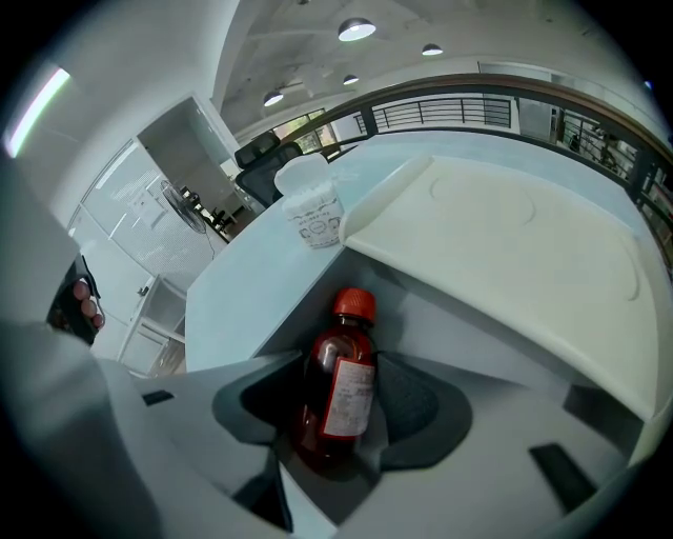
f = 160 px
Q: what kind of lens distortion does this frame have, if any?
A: Strong fisheye, dark corners
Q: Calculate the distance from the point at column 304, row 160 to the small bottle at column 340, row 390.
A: Roughly 22.8 centimeters.
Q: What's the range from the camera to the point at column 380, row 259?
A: Roughly 9.6 centimeters.
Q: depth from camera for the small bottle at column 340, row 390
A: Roughly 8.1 centimeters.
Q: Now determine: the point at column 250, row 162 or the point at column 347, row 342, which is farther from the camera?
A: The point at column 250, row 162.
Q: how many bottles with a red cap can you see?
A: There is one bottle with a red cap.
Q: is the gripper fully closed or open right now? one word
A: Open
